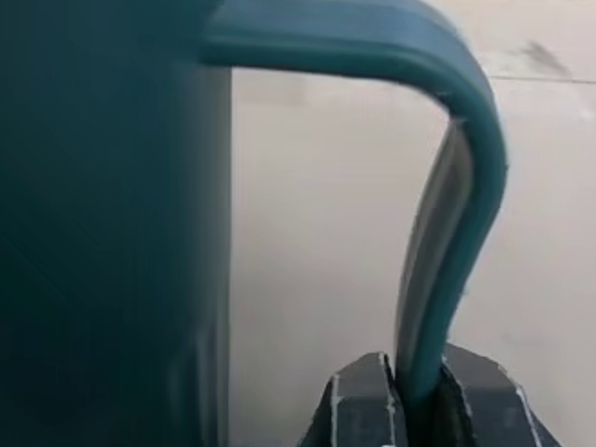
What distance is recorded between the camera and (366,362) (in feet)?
0.266

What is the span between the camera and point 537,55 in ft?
0.897

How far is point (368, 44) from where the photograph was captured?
0.213ft

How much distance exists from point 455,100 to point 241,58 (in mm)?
19

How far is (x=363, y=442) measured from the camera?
67mm

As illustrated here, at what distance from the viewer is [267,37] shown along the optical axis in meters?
0.065

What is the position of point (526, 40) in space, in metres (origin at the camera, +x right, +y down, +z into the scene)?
(0.090, -0.071, 0.284)

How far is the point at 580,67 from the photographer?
0.265 metres

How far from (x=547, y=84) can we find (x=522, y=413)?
0.677 ft

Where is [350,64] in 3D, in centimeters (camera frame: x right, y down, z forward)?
(0.5, -1.4, 6.6)

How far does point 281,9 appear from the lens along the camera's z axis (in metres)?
0.068

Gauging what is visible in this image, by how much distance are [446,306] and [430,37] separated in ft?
0.088

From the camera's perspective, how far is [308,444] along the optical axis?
7.0cm

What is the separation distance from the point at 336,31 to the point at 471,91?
0.044ft

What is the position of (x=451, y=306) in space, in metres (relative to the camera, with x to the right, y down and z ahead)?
(0.016, 0.009, 0.074)

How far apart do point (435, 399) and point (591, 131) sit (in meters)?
0.175

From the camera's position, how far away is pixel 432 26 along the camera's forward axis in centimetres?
6.8
